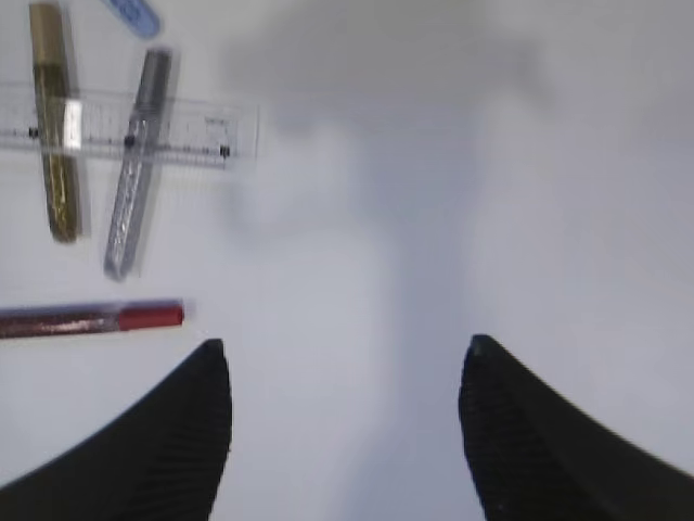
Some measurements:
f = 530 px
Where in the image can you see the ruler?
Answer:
(194, 137)
